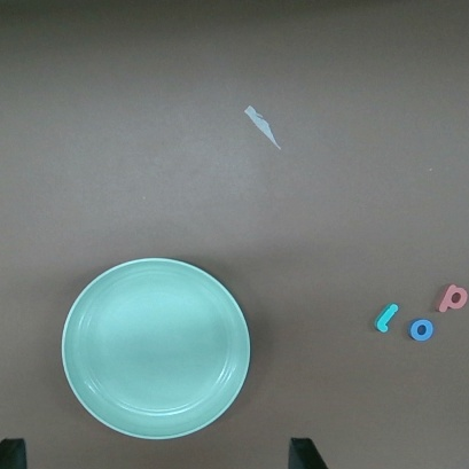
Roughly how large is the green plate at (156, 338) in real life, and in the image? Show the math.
True size ≈ 19.8 cm
Edges: (62, 348), (249, 348)
Apparent size = 249 - 62 = 187 px
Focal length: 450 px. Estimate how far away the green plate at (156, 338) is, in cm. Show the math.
Distance = focal length · true size / apparent size = 450 · 19.8 / 187 = 47.6 cm
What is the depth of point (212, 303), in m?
0.48
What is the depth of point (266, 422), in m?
0.51
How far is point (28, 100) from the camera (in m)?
0.45
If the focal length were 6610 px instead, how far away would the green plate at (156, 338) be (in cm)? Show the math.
Distance = focal length · true size / apparent size = 6610 · 19.8 / 187 = 699.9 cm
